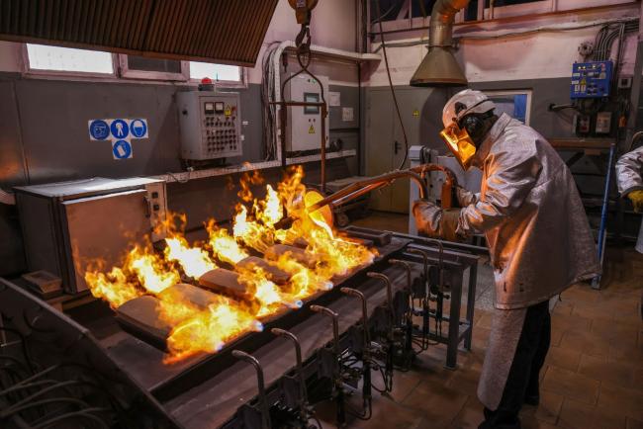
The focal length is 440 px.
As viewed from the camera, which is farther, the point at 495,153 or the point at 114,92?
the point at 114,92

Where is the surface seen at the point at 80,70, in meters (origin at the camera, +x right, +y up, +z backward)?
(-2.03, 1.21, -3.67)

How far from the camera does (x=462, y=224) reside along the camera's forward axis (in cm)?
213

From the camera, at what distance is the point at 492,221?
2.04 m

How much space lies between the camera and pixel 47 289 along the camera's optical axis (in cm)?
279

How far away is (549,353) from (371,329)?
182 centimetres

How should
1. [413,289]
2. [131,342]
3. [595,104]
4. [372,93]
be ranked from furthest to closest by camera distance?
1. [372,93]
2. [595,104]
3. [413,289]
4. [131,342]

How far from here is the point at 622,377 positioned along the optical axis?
9.62 ft

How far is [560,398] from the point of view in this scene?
2.72m

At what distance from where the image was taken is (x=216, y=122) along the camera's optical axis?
4.36 metres

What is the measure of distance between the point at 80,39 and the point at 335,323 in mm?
1380

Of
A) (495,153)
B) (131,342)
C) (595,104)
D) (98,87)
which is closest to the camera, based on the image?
(131,342)

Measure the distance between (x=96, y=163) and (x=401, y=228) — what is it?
420 cm

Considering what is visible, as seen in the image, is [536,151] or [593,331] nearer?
[536,151]

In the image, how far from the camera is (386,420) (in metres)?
2.55

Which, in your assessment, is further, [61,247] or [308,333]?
[61,247]

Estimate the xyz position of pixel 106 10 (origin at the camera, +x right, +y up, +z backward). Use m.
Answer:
(-0.71, 0.67, -1.44)

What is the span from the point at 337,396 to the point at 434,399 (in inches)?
41.9

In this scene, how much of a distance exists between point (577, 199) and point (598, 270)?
40cm

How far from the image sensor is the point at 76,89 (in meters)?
3.65

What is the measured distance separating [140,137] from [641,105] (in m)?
5.36

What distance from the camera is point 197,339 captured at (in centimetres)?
166

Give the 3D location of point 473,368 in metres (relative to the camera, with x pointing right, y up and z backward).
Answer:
(1.07, -1.08, -3.06)
